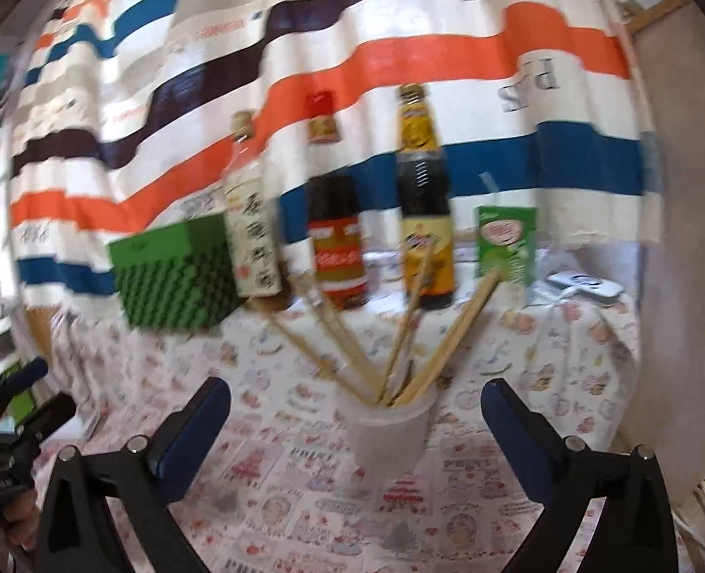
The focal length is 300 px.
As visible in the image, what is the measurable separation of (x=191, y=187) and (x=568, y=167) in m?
0.492

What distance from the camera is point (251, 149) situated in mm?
319

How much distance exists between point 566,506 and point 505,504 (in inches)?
9.19

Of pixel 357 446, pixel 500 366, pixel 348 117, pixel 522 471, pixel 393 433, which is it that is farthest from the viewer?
pixel 348 117

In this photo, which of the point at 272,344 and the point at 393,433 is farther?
the point at 272,344

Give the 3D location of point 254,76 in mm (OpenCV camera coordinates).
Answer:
(-145, -311, 343)

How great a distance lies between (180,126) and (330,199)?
255 millimetres

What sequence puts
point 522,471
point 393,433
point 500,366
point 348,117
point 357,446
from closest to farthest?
point 522,471
point 393,433
point 357,446
point 500,366
point 348,117

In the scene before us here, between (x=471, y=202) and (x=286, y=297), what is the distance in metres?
0.253

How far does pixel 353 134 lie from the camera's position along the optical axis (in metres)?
0.319

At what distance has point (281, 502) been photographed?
0.231m

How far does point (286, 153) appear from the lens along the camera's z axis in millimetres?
326

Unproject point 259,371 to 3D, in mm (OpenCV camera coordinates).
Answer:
(-118, 107, 351)

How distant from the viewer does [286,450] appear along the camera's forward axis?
1.010 feet

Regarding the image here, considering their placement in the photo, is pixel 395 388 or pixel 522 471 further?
pixel 395 388

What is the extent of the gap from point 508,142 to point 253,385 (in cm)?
43.8

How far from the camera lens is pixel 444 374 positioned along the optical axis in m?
0.312

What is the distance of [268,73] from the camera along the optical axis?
0.972 ft

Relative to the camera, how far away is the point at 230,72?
32.4cm

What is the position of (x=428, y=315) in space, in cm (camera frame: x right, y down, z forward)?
(7.9, 3.0, 30.1)

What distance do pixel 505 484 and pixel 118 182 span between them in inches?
26.67

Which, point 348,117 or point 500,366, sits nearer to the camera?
point 500,366

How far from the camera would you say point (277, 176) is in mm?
338
